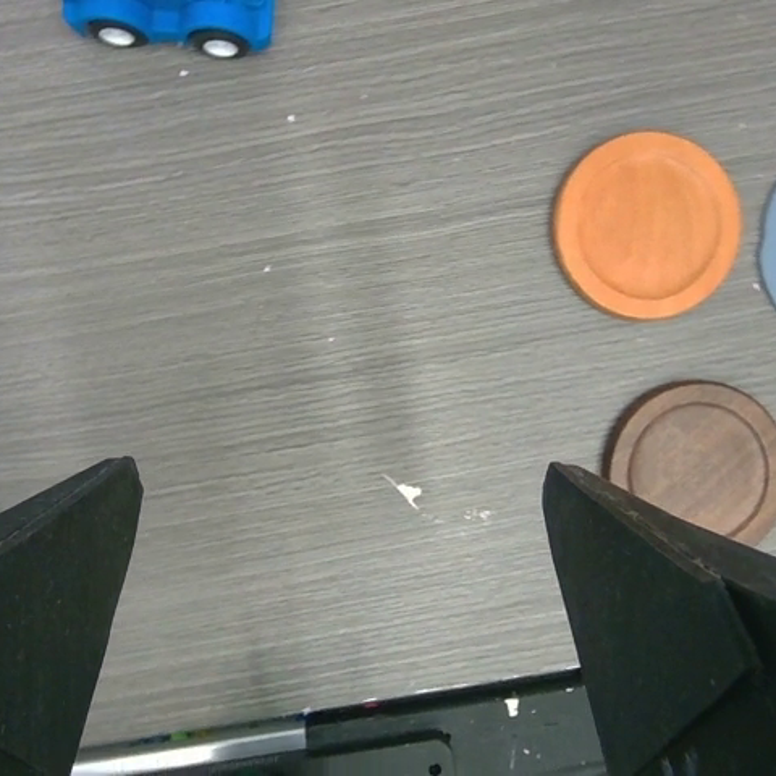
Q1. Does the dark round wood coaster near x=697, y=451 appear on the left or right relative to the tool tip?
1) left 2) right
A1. 2)

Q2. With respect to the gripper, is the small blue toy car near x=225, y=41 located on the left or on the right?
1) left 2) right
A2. 1)

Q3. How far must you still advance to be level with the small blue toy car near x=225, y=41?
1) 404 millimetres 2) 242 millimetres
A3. 2)

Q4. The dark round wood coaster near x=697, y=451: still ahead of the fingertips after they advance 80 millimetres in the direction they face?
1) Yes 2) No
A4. 1)

